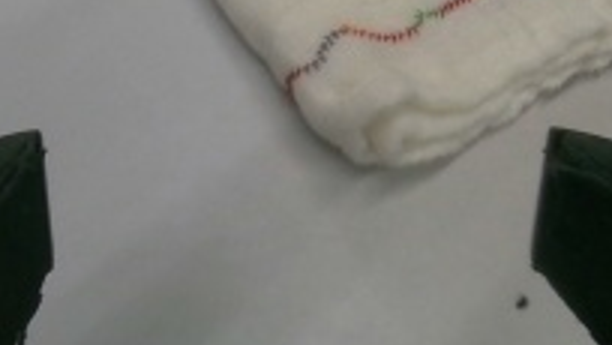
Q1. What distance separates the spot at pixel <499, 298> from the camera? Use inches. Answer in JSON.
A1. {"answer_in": 6.8}

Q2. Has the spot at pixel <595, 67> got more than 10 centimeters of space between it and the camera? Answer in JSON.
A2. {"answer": true}

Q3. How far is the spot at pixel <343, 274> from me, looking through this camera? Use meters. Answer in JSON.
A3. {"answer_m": 0.165}

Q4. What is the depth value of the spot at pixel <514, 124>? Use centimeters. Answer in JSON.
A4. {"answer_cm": 20.2}

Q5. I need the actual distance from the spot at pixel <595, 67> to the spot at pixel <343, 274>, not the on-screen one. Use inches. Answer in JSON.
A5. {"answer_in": 4.4}

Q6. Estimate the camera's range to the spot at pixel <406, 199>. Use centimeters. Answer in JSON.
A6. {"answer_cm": 18.0}

